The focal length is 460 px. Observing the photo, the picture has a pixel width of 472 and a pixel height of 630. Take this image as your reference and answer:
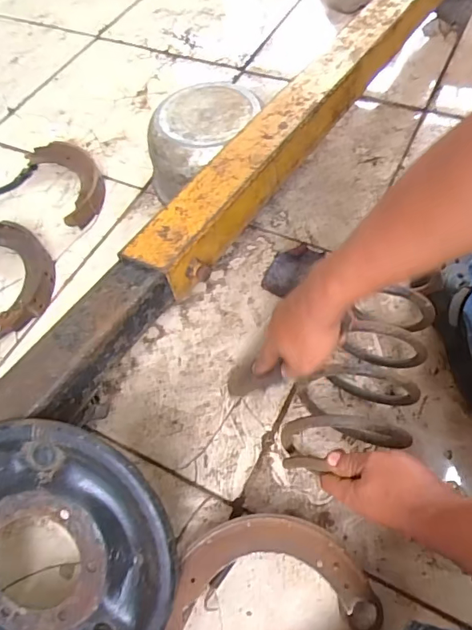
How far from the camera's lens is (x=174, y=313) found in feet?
2.25

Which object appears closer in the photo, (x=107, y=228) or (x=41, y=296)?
(x=41, y=296)

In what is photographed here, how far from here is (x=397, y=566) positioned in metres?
0.49

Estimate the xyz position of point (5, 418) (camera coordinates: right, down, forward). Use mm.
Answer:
(-222, 100, 449)

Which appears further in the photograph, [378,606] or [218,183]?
[218,183]

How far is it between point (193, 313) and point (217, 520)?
28.8 centimetres

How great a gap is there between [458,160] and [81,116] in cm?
86.3

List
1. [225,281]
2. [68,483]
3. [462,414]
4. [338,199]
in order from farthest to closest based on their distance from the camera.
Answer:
[338,199], [225,281], [462,414], [68,483]

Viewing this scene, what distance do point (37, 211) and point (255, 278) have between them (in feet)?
1.36

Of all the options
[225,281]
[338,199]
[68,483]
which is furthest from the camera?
[338,199]

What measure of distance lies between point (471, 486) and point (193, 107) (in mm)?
676

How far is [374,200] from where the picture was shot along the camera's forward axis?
778 millimetres

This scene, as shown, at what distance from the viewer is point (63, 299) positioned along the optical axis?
723mm

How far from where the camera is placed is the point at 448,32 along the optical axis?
102.8 cm

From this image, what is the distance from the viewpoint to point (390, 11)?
0.77 meters

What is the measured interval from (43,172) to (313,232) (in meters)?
0.51

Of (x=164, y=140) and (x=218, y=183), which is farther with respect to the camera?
(x=164, y=140)

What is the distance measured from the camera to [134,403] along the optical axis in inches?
24.46

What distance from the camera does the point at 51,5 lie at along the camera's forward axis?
1.14m

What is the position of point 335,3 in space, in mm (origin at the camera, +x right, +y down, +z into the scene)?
(237, -741, 1082)

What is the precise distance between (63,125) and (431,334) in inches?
31.47

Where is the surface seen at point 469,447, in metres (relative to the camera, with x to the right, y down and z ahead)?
(0.285, 0.161, 0.548)

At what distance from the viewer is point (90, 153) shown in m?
0.88
